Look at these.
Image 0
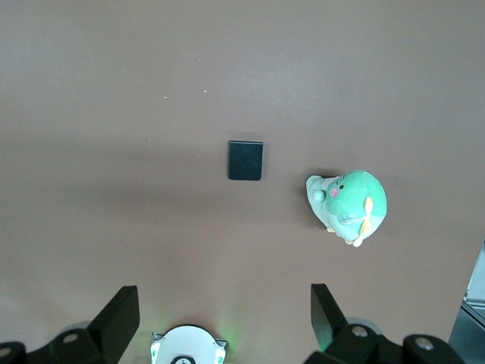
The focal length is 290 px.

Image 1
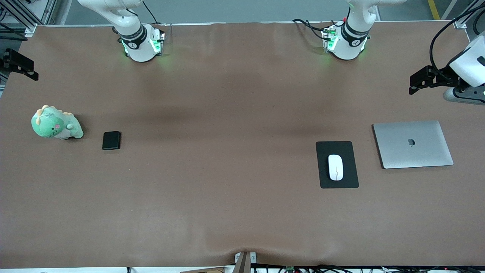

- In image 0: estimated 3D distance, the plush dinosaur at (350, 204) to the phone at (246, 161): 23.8 cm.
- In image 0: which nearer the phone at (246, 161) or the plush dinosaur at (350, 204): The plush dinosaur.
